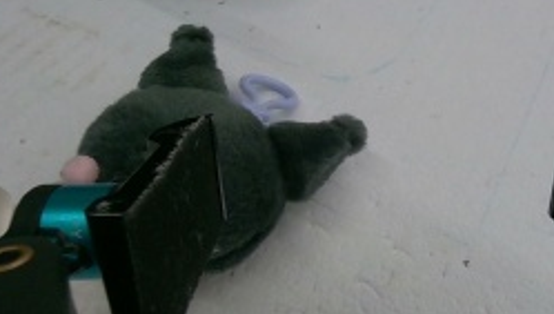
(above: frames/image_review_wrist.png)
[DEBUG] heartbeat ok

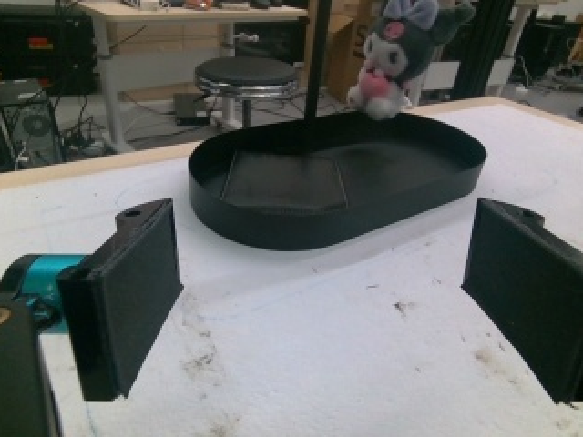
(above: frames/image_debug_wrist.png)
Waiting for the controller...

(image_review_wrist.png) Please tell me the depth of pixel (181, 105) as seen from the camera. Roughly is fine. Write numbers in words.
Sixteen centimetres.
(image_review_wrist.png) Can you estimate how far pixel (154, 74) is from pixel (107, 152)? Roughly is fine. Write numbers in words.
Five centimetres.
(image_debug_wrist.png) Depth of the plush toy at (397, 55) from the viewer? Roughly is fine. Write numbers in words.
Thirty-seven centimetres.
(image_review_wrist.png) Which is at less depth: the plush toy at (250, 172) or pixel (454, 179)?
The plush toy at (250, 172).
